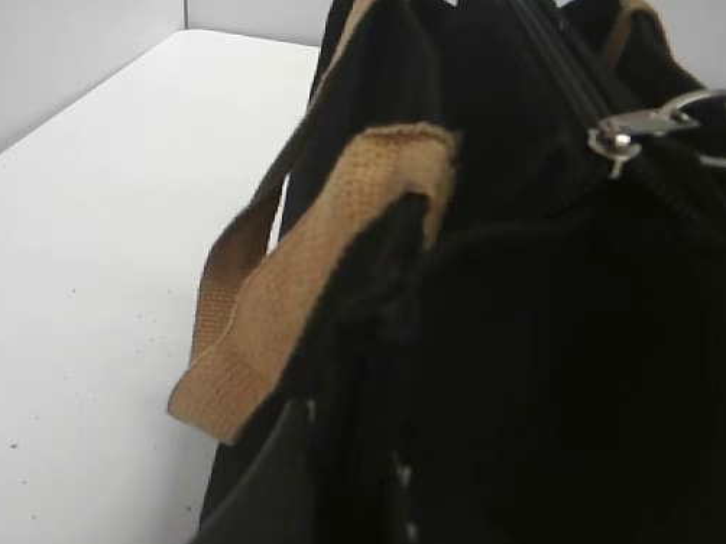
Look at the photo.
What distance is the spot at (44,272) from the camera at?
341 mm.
Given 250 mm, is the spot at (86,236) nearer the camera than that?
Nope.
From the camera's point of view, is the spot at (304,44) or the spot at (154,271) farther away?
The spot at (304,44).
Say the depth of the spot at (52,501).
242 mm.
Which is farther out, the spot at (127,113) or the spot at (54,486)?
The spot at (127,113).
